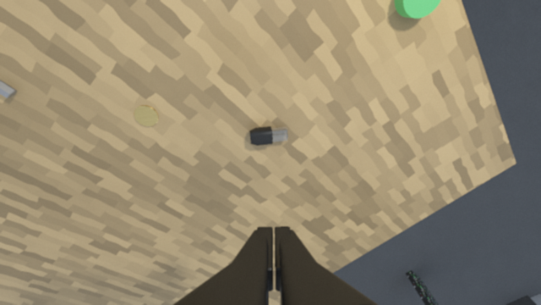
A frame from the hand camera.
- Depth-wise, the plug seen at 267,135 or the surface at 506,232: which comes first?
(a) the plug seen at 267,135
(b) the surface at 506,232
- a
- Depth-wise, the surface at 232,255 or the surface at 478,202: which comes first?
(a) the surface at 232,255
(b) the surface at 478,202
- a
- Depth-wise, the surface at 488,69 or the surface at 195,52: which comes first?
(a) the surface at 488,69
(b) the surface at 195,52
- b
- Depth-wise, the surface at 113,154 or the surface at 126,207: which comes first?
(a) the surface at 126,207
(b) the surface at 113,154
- b
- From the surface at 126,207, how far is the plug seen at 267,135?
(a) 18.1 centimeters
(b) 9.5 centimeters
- a
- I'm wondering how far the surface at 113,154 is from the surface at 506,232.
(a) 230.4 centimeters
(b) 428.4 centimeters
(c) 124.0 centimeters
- a
